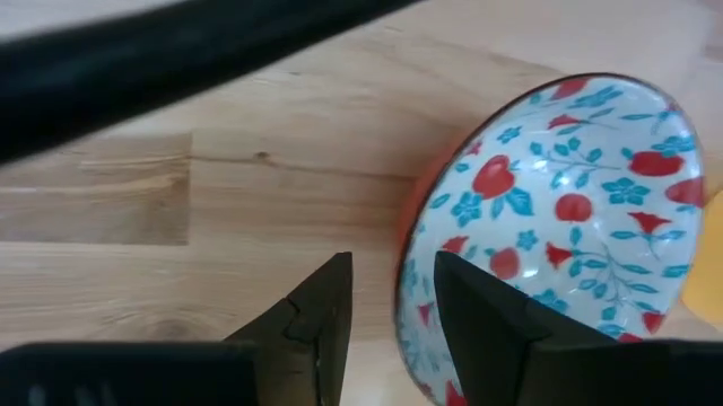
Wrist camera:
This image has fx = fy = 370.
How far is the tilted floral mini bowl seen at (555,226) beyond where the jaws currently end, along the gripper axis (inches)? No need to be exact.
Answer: About 2 inches
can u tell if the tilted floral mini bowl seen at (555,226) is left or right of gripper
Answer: Right
